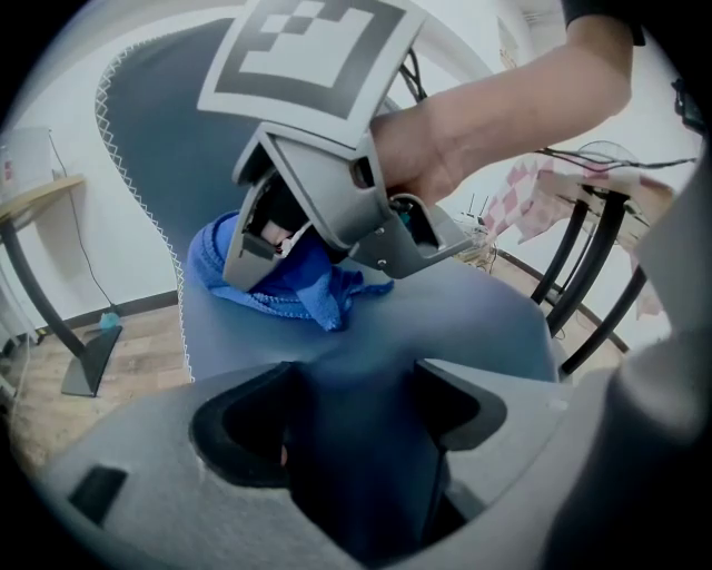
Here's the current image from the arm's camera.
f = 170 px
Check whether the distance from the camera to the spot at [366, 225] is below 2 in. No.
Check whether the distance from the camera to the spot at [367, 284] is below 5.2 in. No.
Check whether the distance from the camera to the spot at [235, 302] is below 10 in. Yes.
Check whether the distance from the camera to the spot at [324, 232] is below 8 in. Yes.
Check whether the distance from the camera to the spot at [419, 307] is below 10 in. Yes.
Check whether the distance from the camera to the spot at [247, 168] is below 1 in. No.
